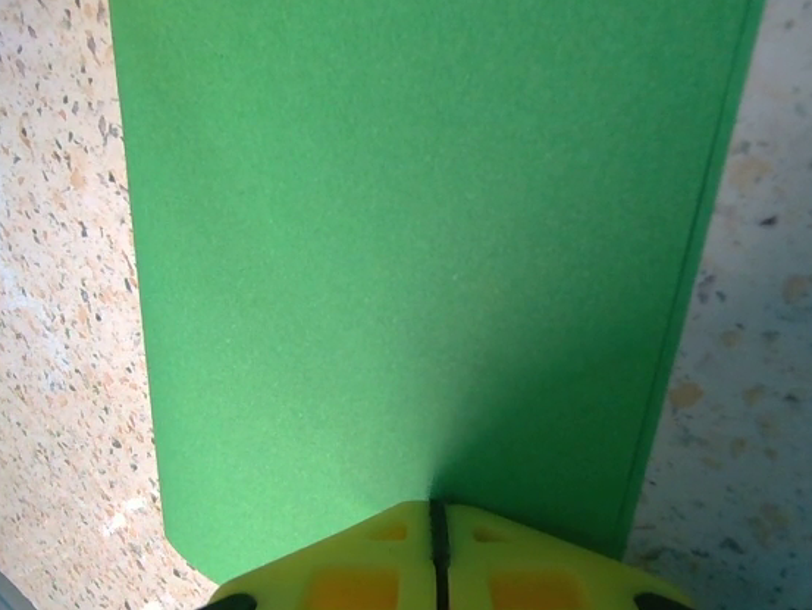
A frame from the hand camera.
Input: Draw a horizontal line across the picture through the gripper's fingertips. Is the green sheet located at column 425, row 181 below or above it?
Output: The green sheet located at column 425, row 181 appears above the gripper's fingertips in the picture.
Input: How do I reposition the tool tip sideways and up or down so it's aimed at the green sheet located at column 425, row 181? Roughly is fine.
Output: To line the gripper up with the green sheet located at column 425, row 181, it should move 0 cm left and 6 cm up.
